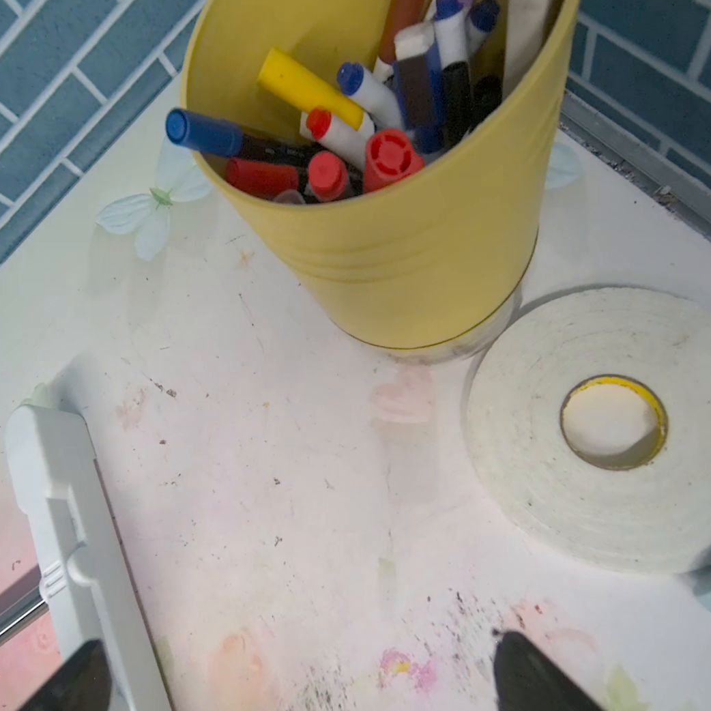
pointing at the yellow cup at (409,259): required horizontal and vertical move
Report lengths in centimetres. Leave out the unit. Positive means right and up.

(3.6, 5.8)

How much more must the gripper move forward for its fingers to be level with the white tape roll at (677,498)? Report lengths in centimetres. Leave out the unit.

9.6

Compared with the jaws, is the white tape roll at (677,498) on the left or the right?

right

Where along the depth axis is the yellow cup at (409,259), counting from the camera? Report lengths in centimetres. Leave out the unit.

14.3

